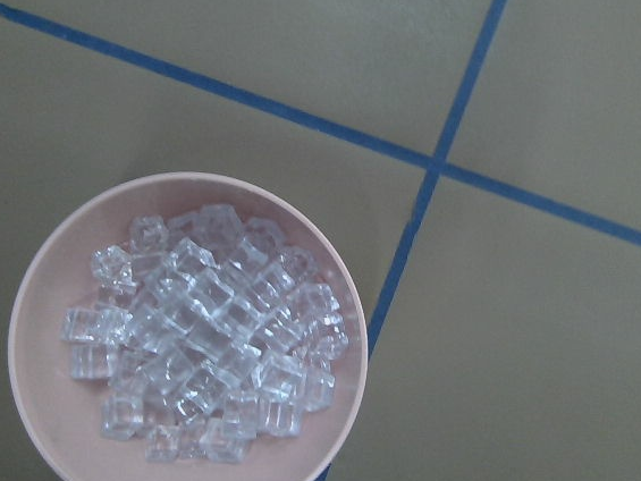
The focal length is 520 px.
Find the distance between the point at (236, 19) and the camera.
Answer:
38.6 cm
closer to camera: the pink bowl located at (31, 296) or the point at (436, 466)?
Answer:
the pink bowl located at (31, 296)
How far back from the lens is the point at (578, 85)?
Answer:
38.6 cm
What's the camera depth reading for the point at (500, 328)?
Answer:
38.7 cm
How far back from the lens is the point at (278, 429)?
Answer:
33.8 cm
Quick one: depth of the point at (405, 65)?
Answer:
38.6 cm
